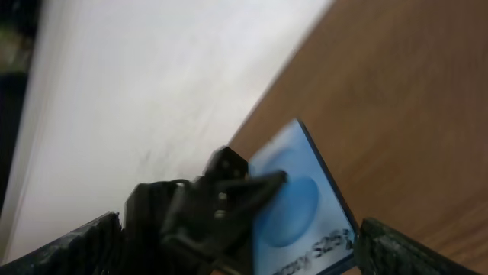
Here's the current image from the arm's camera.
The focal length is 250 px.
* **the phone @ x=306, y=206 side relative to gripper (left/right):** Right
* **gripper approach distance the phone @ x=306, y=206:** 6.4 cm
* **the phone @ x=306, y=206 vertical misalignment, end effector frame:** Down: 4.3 cm
